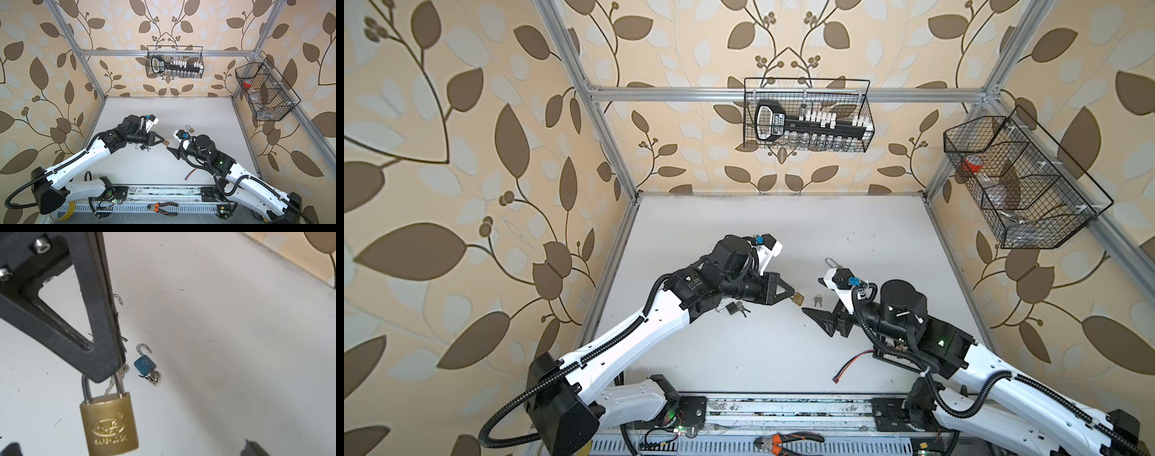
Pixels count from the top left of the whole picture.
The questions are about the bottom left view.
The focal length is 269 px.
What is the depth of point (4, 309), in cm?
11.9
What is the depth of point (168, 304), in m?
0.518
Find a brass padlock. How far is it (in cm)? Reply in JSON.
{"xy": [109, 427], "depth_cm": 12.6}
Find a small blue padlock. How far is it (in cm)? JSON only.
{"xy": [144, 364], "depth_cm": 40.9}
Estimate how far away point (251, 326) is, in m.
0.483
